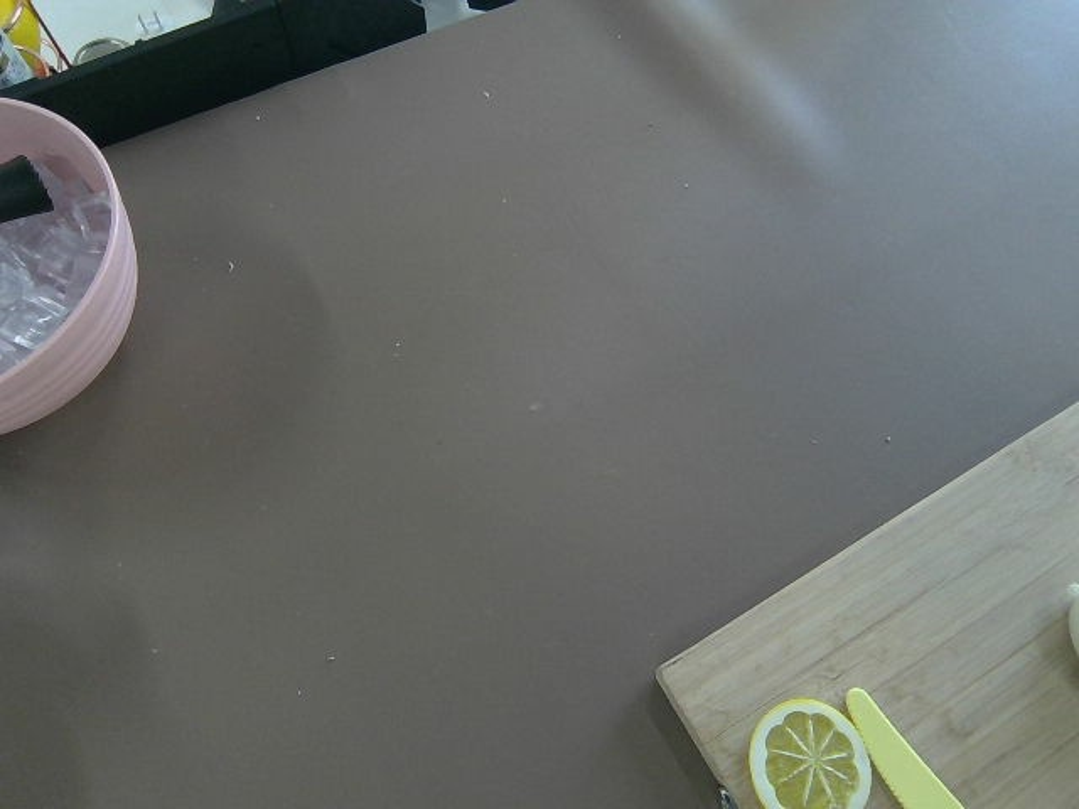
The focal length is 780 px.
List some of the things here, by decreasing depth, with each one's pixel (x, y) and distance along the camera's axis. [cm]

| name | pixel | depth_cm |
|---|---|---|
| wooden cutting board | [951, 612] | 40.9 |
| pink bucket | [90, 336] | 39.0 |
| lemon slice | [805, 754] | 37.4 |
| yellow knife | [911, 781] | 37.2 |

